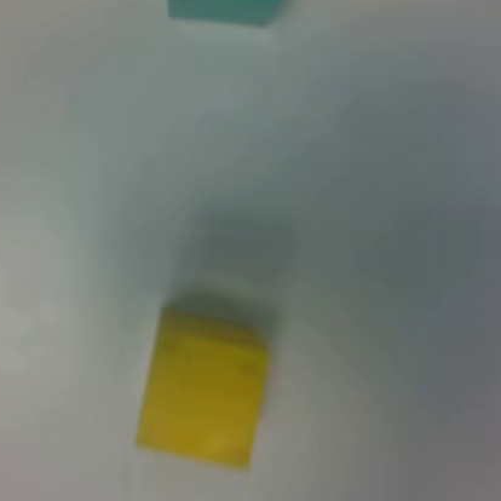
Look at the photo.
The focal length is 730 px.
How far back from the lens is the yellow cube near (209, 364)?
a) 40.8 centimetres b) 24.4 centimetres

b

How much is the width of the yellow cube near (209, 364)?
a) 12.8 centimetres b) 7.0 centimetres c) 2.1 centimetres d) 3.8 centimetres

d

